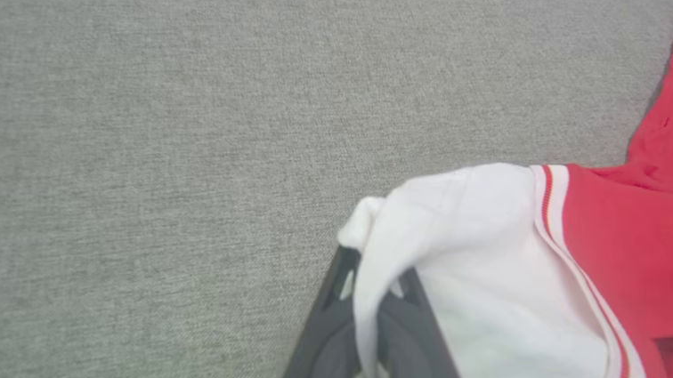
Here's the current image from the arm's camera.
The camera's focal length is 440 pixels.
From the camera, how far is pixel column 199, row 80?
Roughly 20.8 cm from the viewpoint.
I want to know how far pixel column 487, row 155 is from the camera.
Approximately 20.4 cm.
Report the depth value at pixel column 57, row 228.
Approximately 16.5 cm.
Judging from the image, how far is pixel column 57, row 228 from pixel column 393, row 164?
It's about 13.1 cm.
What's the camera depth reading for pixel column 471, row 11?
Pixel column 471, row 11 sits about 26.7 cm away.
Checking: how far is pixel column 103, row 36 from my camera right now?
Close to 21.7 cm.
